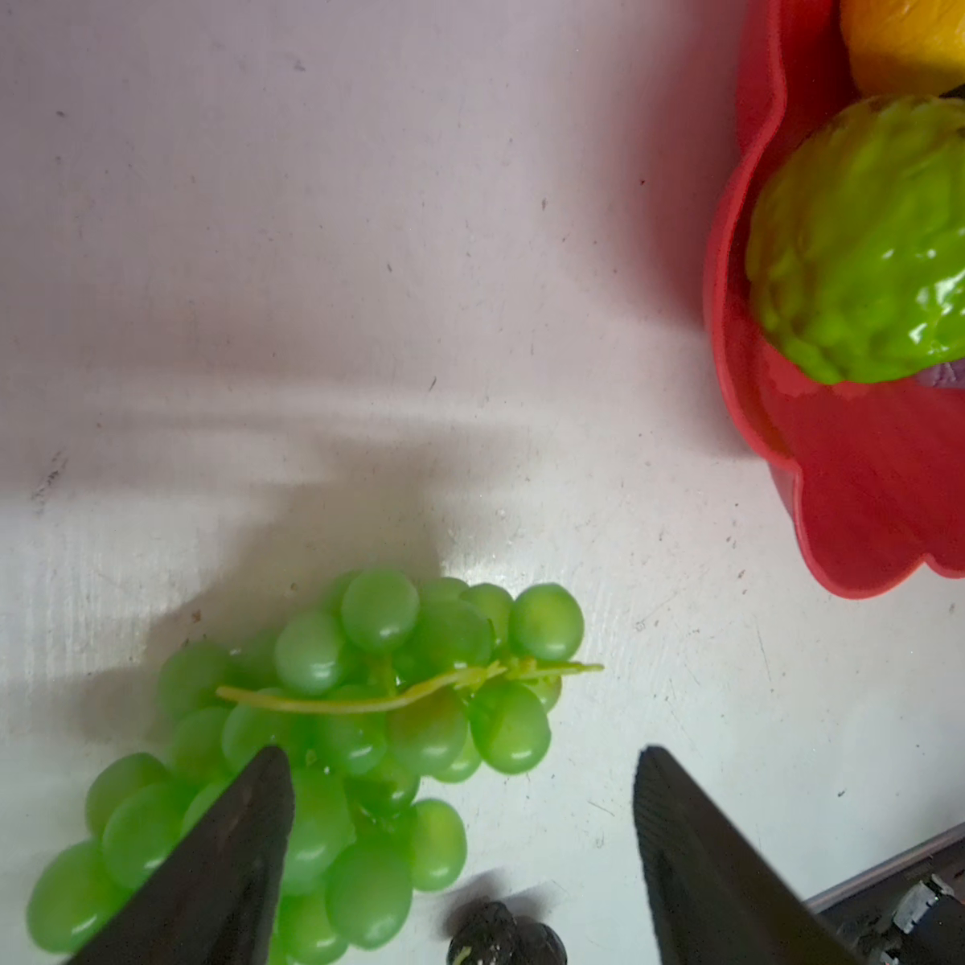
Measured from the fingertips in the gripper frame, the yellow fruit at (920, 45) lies 5 inches right, 5 inches up and 5 inches forward.
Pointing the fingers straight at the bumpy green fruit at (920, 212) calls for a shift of 5 inches right and 3 inches up.
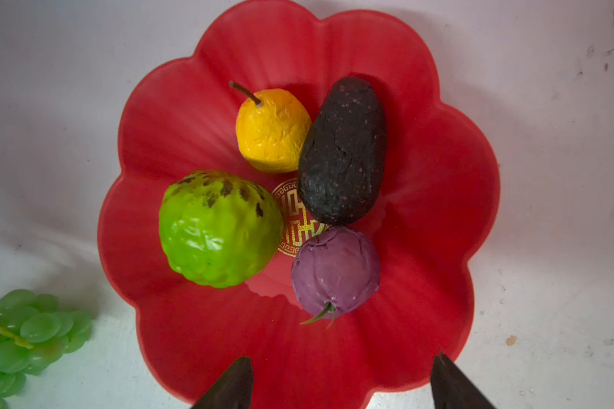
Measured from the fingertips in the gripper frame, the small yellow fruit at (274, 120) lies 2 inches left, 3 inches up and 4 inches forward.
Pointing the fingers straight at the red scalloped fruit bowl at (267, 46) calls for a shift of 2 inches left and 4 inches up.
